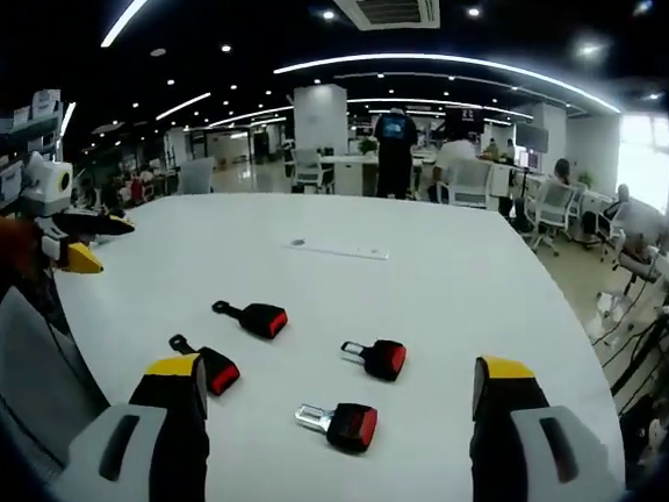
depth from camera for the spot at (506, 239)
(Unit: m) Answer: Approx. 0.671 m.
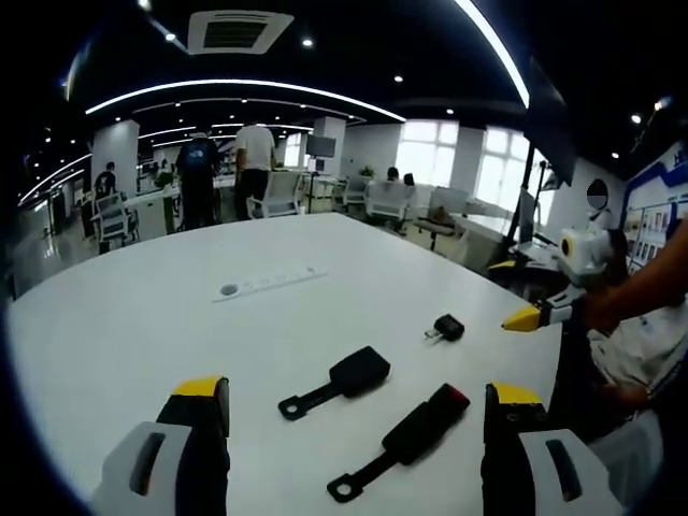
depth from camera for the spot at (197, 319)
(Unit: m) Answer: Approx. 0.322 m.
